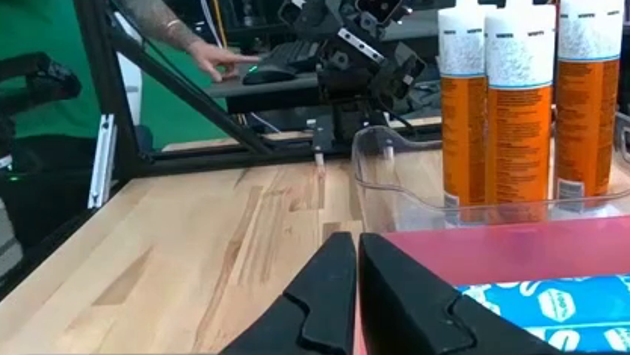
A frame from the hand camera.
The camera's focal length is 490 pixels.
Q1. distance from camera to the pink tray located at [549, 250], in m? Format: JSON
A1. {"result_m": 0.355}

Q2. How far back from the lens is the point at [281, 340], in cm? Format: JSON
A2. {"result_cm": 6.2}

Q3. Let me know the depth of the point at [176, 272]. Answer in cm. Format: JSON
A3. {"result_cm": 48.6}

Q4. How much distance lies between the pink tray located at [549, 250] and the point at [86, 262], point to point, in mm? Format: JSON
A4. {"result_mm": 449}

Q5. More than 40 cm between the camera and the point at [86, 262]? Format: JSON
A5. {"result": true}

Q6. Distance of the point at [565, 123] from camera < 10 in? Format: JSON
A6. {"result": false}

